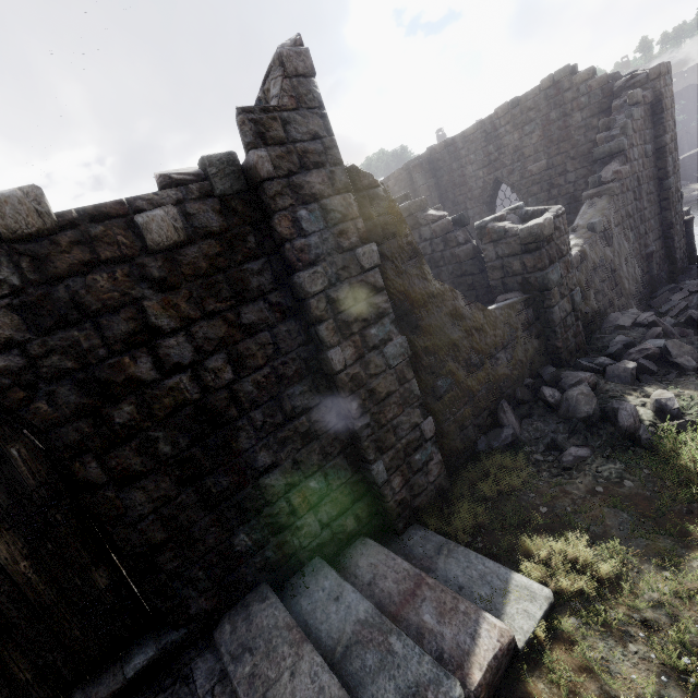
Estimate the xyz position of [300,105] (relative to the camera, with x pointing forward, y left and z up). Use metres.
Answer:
(4.36, 0.61, 3.04)

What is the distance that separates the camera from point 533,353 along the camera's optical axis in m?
7.80

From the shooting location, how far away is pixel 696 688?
9.58 ft

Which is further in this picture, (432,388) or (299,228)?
(432,388)

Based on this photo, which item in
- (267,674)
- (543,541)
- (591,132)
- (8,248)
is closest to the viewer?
(8,248)

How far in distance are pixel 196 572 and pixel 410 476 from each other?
3103 millimetres

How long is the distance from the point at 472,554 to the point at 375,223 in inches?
191

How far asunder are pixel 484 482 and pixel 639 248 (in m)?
11.3

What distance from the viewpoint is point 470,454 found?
264 inches

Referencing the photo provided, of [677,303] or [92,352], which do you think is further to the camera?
[677,303]

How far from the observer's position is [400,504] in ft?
17.4

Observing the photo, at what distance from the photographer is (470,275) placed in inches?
367

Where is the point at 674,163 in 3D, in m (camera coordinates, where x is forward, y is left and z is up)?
(12.60, -11.75, 6.71)

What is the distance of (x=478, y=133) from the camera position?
664 inches

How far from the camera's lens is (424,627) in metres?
3.70

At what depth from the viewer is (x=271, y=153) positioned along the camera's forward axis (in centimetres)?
412

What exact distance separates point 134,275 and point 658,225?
16720mm

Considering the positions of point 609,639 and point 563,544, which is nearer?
point 609,639

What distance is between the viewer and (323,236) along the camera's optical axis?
454cm

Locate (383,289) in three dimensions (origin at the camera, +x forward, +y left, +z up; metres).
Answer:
(5.11, -0.50, 0.87)

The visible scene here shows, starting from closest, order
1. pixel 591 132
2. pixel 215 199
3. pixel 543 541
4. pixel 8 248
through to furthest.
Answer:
pixel 8 248
pixel 215 199
pixel 543 541
pixel 591 132

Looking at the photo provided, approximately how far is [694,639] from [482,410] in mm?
3937

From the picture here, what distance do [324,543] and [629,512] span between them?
13.6 feet
